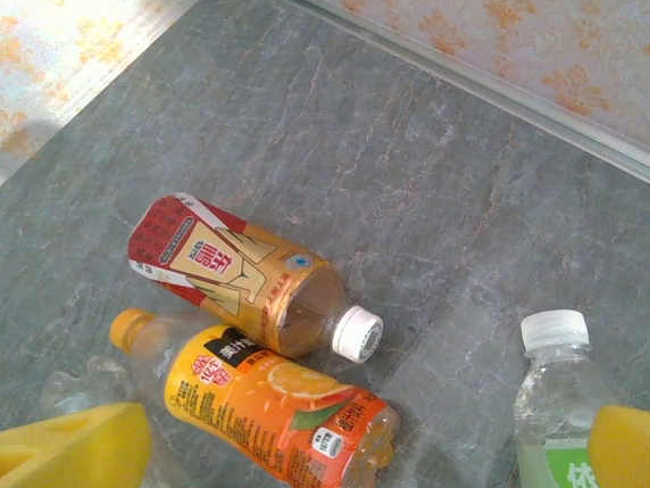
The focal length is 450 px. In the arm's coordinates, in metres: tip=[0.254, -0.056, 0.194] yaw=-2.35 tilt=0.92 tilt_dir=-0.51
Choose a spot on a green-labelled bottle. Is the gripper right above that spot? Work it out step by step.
Green-labelled bottle: at (556, 445)
Where the gripper would land: (474, 444)
Offset right in the picture ≈ 0.042 m
Offset up in the picture ≈ -0.002 m
Picture right, in the arm's axes = (cos(yaw), sin(yaw)) = (cos(-2.35), sin(-2.35)) = (-0.703, -0.711)
Picture up, in the arm's axes = (-sin(yaw), cos(yaw)) = (0.711, -0.703)
Move = offset right × picture right + offset up × picture up = 0.042 × (-0.703, -0.711) + (-0.002) × (0.711, -0.703) = (-0.031, -0.028) m
New position = tip + move = (0.254, -0.056) + (-0.031, -0.028) = (0.223, -0.084) m
Length of the move = √((-0.031)² + (-0.028)²) = 0.042 m
Lined up (within 0.02 m)? 0.042 ≥ 0.02, so no
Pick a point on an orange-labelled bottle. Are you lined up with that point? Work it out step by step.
Orange-labelled bottle: at (274, 415)
Where the gripper would land: (474, 444)
Offset right in the picture ≈ -0.092 m
Offset up in the picture ≈ 0.013 m
Picture right, in the arm's axes = (cos(yaw), sin(yaw)) = (cos(-2.35), sin(-2.35)) = (-0.703, -0.711)
Picture up, in the arm's axes = (-sin(yaw), cos(yaw)) = (0.711, -0.703)
Move = offset right × picture right + offset up × picture up = -0.092 × (-0.703, -0.711) + 0.013 × (0.711, -0.703) = (0.074, 0.056) m
New position = tip + move = (0.254, -0.056) + (0.074, 0.056) = (0.328, 0.000) m
Length of the move = √(0.074² + 0.056²) = 0.093 m
Lined up (within 0.02 m)? 0.093 ≥ 0.02, so no
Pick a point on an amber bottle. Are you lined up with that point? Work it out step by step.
Amber bottle: at (244, 274)
Where the gripper would land: (474, 444)
Offset right in the picture ≈ -0.117 m
Offset up in the picture ≈ 0.093 m
Picture right, in the arm's axes = (cos(yaw), sin(yaw)) = (cos(-2.35), sin(-2.35)) = (-0.703, -0.711)
Picture up, in the arm's axes = (-sin(yaw), cos(yaw)) = (0.711, -0.703)
Move = offset right × picture right + offset up × picture up = -0.117 × (-0.703, -0.711) + 0.093 × (0.711, -0.703) = (0.148, 0.018) m
New position = tip + move = (0.254, -0.056) + (0.148, 0.018) = (0.402, -0.038) m
Length of the move = √(0.148² + 0.018²) = 0.149 m
Lined up (within 0.02 m)? 0.149 ≥ 0.02, so no
